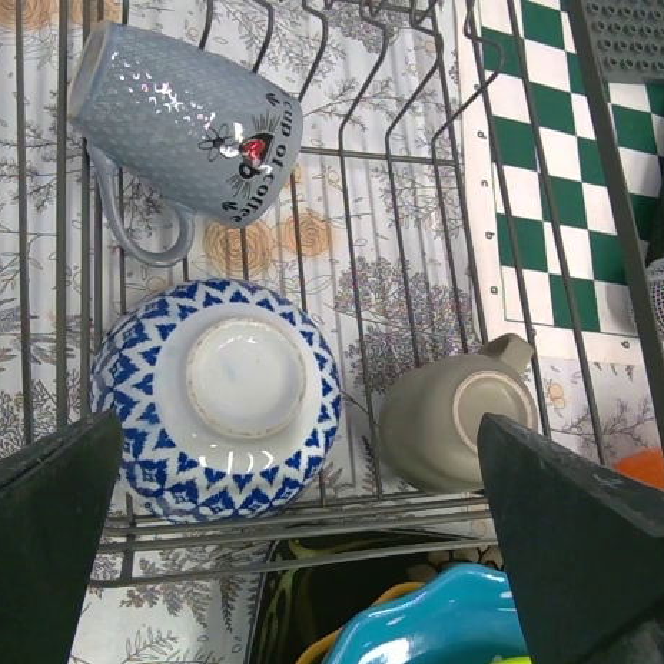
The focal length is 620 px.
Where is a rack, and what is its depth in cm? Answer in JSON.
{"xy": [640, 278], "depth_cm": 27.6}
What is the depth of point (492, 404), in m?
0.273
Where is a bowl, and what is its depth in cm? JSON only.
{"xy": [216, 394], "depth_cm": 23.5}
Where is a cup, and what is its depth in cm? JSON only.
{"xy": [182, 120], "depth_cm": 24.6}
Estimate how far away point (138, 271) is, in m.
0.319
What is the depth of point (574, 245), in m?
0.414
